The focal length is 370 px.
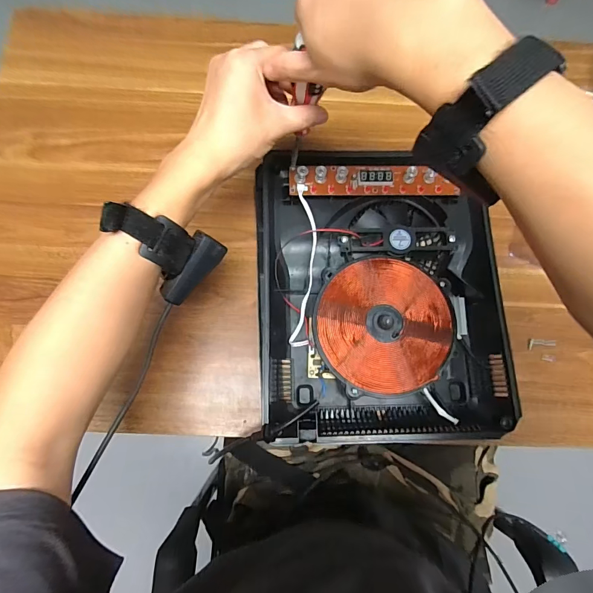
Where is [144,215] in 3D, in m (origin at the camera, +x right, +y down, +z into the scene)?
(-0.114, -0.060, 0.280)

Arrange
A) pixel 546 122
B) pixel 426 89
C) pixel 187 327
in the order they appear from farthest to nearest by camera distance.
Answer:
pixel 187 327, pixel 426 89, pixel 546 122

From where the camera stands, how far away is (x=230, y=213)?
0.49 metres

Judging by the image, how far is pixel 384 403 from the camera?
428 millimetres

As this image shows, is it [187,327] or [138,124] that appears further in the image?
[138,124]

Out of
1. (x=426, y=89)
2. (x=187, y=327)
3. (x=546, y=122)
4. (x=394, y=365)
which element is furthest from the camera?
(x=187, y=327)

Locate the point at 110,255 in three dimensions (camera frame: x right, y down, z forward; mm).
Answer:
(-134, -30, 269)

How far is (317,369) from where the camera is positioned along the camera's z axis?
433 millimetres

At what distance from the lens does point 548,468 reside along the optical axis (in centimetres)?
59.7

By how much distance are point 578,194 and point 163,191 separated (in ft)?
0.85

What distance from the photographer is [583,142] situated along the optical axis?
17.6 cm

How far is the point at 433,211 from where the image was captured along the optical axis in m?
0.47

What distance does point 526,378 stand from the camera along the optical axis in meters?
0.48

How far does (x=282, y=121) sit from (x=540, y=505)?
692 mm

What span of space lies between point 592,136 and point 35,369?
344 mm

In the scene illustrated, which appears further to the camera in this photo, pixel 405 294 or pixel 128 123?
pixel 128 123

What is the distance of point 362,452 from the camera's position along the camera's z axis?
58.5cm

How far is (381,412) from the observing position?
1.401 ft

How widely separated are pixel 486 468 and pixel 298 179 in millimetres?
544

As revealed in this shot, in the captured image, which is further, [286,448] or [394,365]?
[286,448]

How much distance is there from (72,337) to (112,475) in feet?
1.42

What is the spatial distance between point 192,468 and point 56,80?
2.145 feet

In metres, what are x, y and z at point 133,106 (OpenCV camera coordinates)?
(-0.237, -0.276, 0.542)
